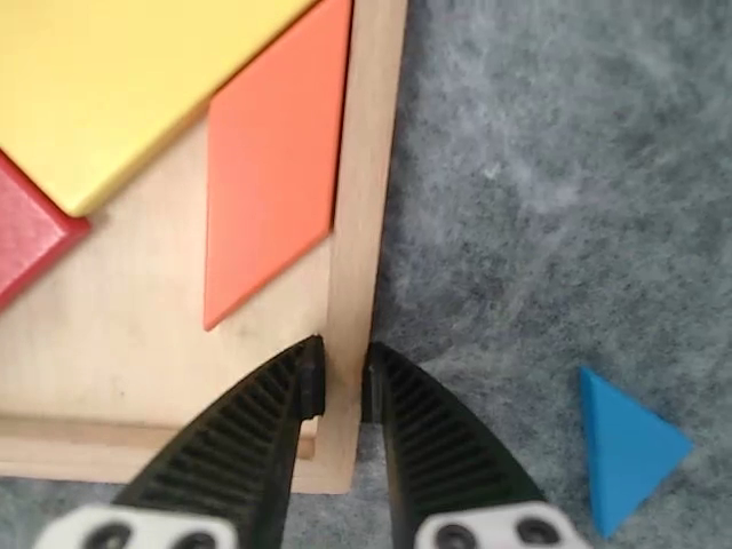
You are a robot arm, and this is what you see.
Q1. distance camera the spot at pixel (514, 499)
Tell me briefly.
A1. I'd estimate 3.1 inches.

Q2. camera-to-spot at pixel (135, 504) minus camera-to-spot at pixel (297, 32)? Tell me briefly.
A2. That's about -1.1 inches.

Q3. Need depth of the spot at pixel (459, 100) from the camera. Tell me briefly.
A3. The camera is 4.4 inches from the spot at pixel (459, 100).

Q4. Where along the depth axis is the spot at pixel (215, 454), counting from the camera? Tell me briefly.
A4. Its depth is about 3.4 inches.

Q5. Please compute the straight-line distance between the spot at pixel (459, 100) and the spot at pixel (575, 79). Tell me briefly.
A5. Around 1.0 inches, point to point.

